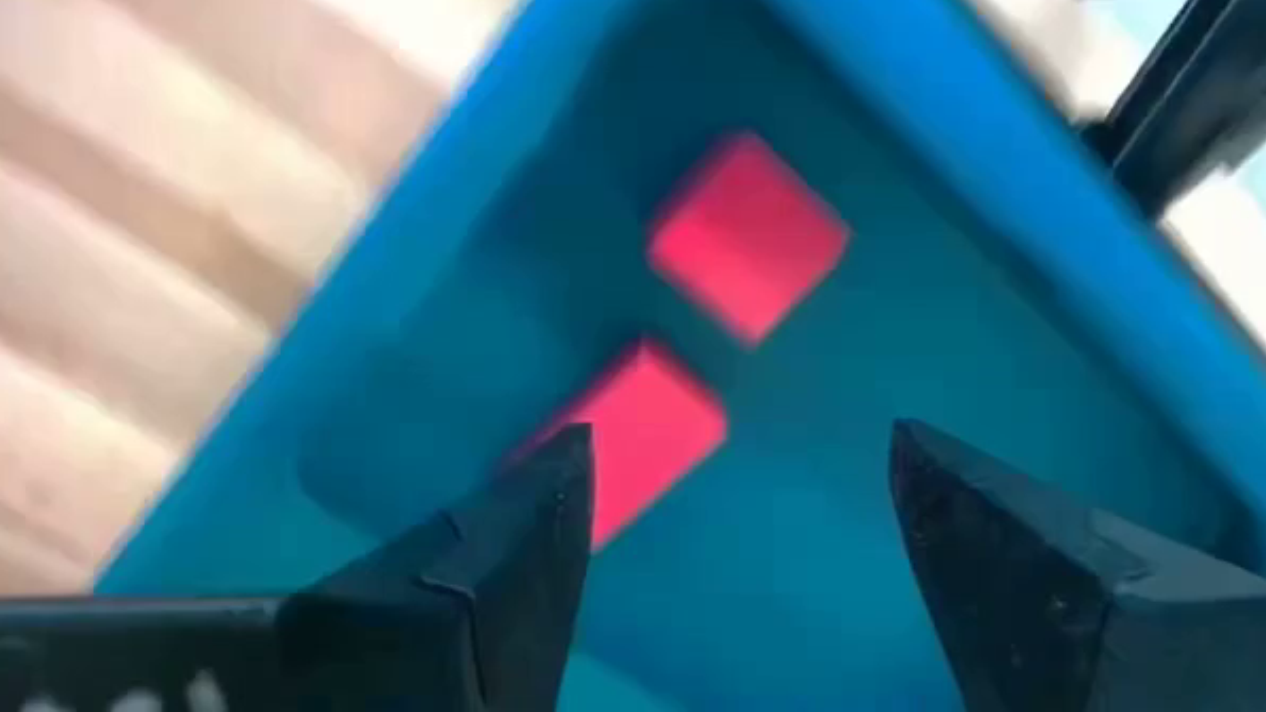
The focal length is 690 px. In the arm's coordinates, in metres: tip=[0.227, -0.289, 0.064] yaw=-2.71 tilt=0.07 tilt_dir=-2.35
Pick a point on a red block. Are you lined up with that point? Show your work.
Red block: at (748, 236)
Where the gripper would land: (709, 311)
Error right in the image ≈ 0.005 m
Error up in the image ≈ 0.025 m
Image right, in the arm's axes = (cos(yaw), sin(yaw)) = (cos(-2.71), sin(-2.71)) = (-0.908, -0.418)
Image up, in the arm's axes = (-sin(yaw), cos(yaw)) = (0.418, -0.908)
Move = error right × image right + error up × image up = 0.005 × (-0.908, -0.418) + 0.025 × (0.418, -0.908) = (0.006, -0.025) m
Goal = tip + move = (0.227, -0.289) + (0.006, -0.025) = (0.233, -0.314) m
Length of the move = √(0.006² + (-0.025)²) = 0.026 m
Lined up (within 0.02 m)? 0.026 ≥ 0.02, so no
